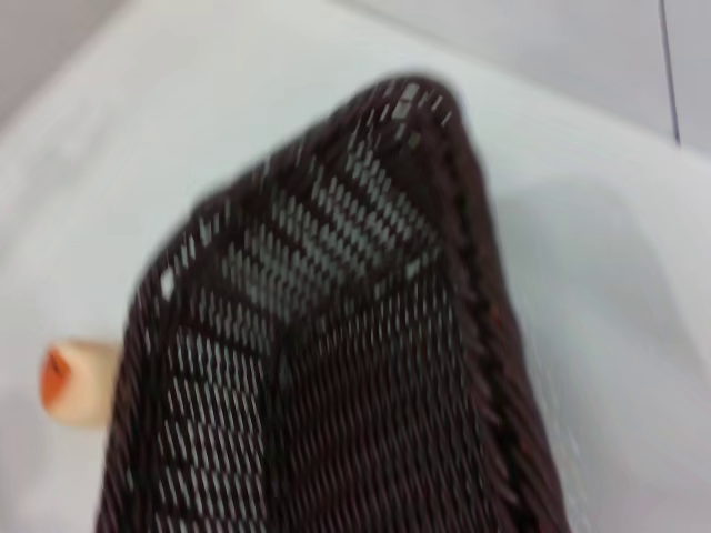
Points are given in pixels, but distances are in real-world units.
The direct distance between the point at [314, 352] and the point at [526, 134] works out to 19.2 centimetres.
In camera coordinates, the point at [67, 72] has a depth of 64.5 centimetres.
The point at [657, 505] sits 31.1 centimetres from the camera.
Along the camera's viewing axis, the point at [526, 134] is 43.2 centimetres out.
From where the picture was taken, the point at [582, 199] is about 39.4 centimetres away.
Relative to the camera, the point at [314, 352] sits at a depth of 40.7 centimetres.
